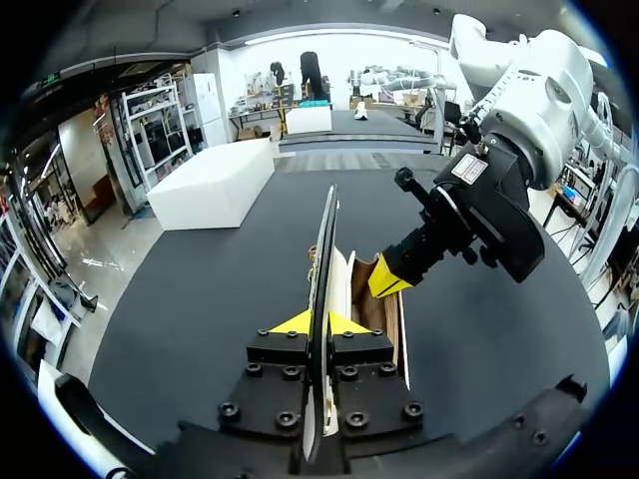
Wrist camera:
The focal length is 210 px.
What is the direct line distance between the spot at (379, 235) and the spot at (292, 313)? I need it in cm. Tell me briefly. Best guess: 26.7cm.
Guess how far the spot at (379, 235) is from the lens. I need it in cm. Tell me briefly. 47.5cm or so.
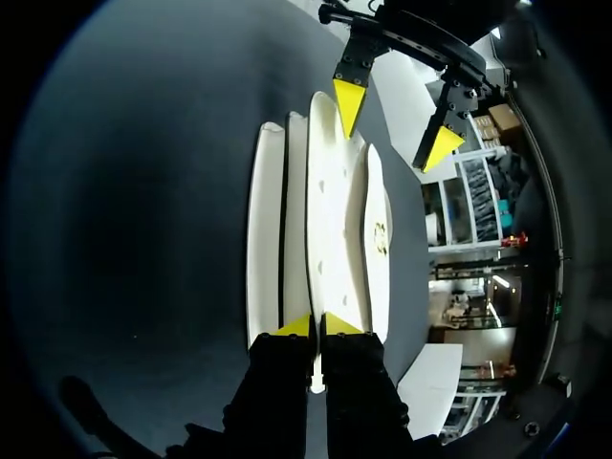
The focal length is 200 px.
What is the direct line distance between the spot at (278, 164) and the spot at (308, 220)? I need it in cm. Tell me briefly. Best guess: 7.4cm.
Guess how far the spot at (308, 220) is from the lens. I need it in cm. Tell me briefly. 10.2cm or so.
